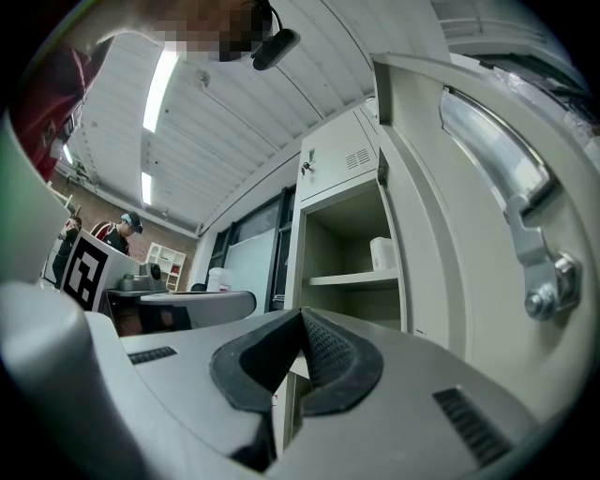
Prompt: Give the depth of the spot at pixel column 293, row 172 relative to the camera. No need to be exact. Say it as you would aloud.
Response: sixty-eight inches

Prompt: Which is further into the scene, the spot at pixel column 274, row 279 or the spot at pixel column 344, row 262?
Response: the spot at pixel column 274, row 279

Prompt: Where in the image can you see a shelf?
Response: column 347, row 278

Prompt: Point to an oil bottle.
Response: can't see any oil bottle

